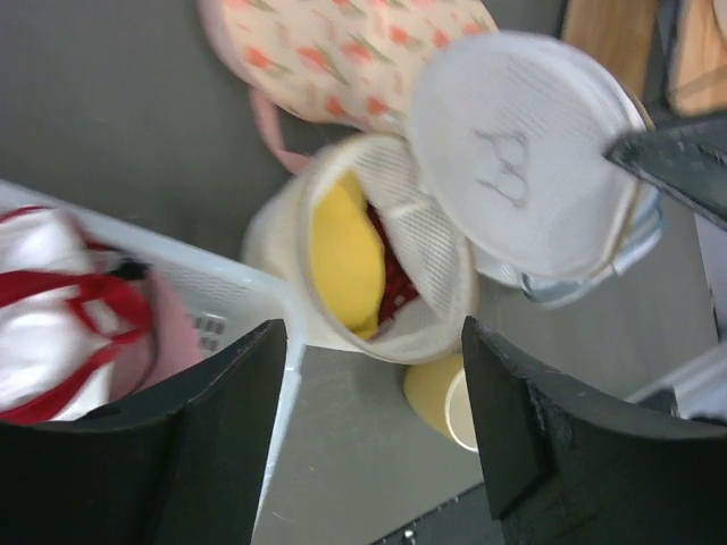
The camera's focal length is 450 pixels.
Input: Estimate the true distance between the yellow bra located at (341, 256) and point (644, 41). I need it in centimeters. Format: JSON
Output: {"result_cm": 59.3}
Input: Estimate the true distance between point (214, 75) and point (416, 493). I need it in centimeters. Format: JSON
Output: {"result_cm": 47.0}
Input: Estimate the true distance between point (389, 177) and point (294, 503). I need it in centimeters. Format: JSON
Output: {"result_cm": 32.1}
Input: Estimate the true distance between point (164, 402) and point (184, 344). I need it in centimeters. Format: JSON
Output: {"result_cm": 26.4}
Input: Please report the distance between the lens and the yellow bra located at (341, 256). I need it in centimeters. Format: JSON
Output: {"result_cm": 34.3}
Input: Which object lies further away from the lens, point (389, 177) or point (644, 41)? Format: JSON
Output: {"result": "point (644, 41)"}
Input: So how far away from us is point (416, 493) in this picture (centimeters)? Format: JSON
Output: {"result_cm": 48.2}
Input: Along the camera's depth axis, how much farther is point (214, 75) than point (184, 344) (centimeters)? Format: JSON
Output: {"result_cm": 7.8}
